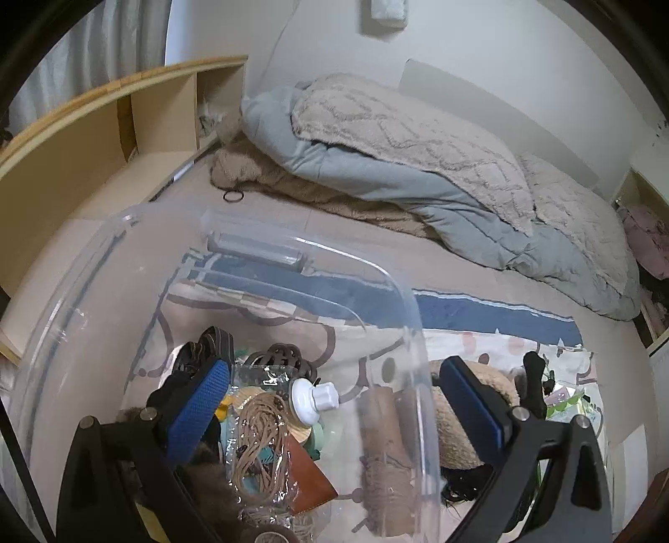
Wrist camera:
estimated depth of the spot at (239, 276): 37.8 centimetres
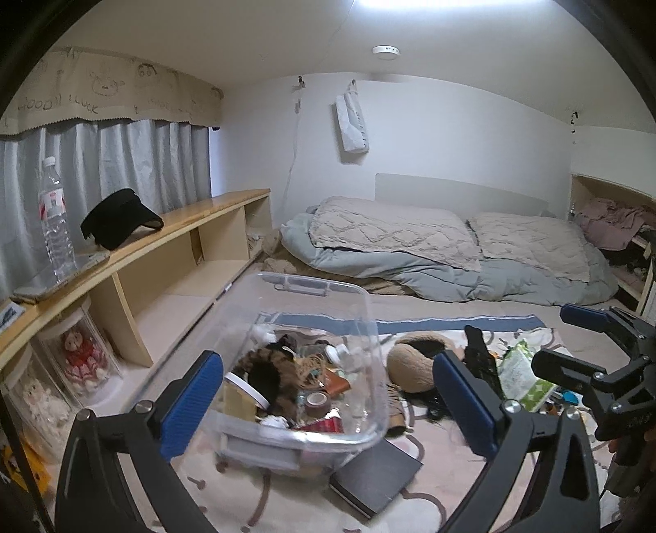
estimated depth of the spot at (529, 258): 82.9 centimetres
